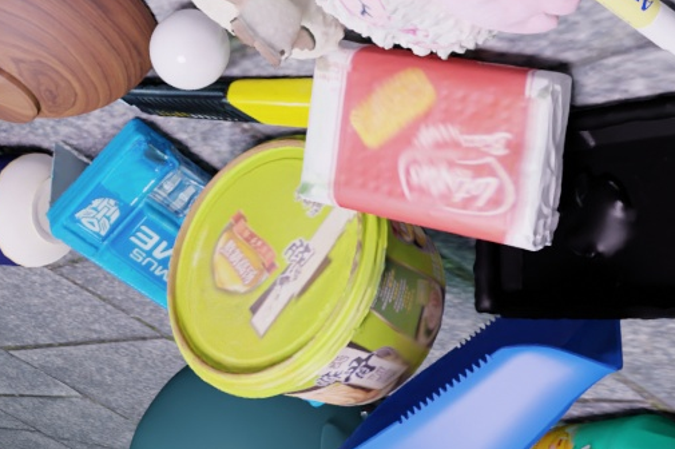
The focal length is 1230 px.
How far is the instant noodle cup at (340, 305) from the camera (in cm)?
68.5
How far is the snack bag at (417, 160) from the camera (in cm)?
54.9
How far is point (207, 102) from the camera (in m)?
0.663
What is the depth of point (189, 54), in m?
0.591
